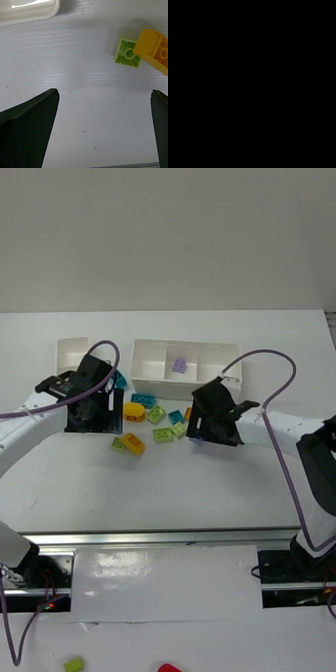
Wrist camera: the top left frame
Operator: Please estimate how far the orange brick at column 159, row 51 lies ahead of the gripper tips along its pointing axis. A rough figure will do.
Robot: 7 centimetres
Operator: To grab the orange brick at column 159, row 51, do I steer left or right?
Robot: right
